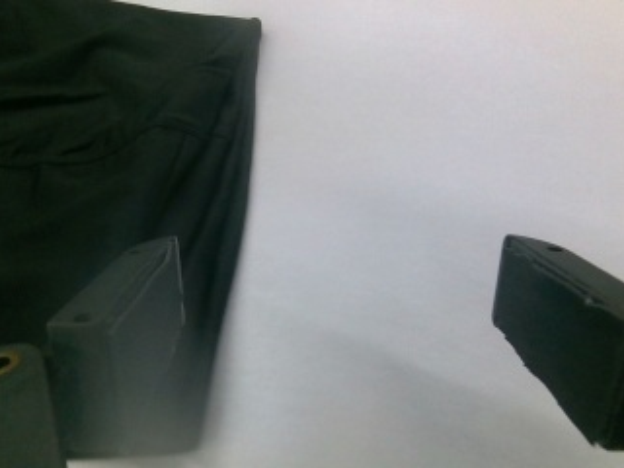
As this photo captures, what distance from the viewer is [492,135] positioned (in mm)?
202

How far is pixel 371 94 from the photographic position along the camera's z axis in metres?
0.23

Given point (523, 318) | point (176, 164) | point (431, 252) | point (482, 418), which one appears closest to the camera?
point (523, 318)

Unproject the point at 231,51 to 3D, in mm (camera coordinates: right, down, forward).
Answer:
(-49, -111, 256)

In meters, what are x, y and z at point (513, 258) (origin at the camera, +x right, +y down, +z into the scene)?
(0.042, 0.005, 0.090)

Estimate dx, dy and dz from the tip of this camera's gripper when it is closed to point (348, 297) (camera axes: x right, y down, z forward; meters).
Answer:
(0.008, 0.017, 0.045)

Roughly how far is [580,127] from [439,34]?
10.4 centimetres

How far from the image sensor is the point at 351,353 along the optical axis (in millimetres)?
144

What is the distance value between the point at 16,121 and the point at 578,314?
28.5cm

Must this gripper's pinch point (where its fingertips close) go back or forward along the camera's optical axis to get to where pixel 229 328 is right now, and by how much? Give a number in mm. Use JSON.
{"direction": "forward", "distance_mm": 41}

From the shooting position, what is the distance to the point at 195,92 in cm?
23.5

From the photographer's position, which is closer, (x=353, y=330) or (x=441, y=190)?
(x=353, y=330)

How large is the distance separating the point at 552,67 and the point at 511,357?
170mm

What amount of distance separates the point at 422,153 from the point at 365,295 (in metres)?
0.08

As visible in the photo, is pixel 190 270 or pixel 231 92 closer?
pixel 190 270

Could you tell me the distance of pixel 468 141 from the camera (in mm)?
201

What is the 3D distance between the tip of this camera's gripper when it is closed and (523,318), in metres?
0.05

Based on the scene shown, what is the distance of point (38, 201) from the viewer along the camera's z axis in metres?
0.20

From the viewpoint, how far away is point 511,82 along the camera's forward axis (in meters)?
0.22

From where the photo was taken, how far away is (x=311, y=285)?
0.16 meters

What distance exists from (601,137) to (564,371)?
0.530ft

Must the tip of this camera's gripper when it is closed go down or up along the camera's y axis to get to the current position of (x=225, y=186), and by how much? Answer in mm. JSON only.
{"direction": "up", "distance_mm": 28}

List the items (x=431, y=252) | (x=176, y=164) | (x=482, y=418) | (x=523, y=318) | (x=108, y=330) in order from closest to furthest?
(x=108, y=330) < (x=523, y=318) < (x=482, y=418) < (x=431, y=252) < (x=176, y=164)

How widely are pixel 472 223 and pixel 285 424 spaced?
0.10 metres

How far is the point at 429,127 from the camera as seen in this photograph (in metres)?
0.21

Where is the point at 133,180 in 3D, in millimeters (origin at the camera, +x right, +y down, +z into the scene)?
(-84, -25, 195)

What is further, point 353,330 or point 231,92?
point 231,92
